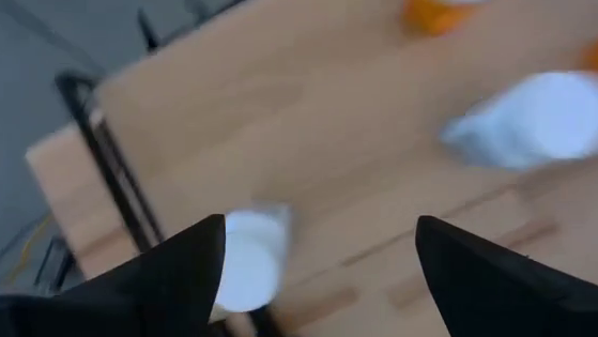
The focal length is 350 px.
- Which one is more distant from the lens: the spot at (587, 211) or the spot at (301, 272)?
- It would be the spot at (587, 211).
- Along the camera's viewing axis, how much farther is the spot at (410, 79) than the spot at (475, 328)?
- by 15.7 cm
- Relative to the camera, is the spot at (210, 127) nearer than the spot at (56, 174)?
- yes
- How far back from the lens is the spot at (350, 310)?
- I'd estimate 39.3 cm.
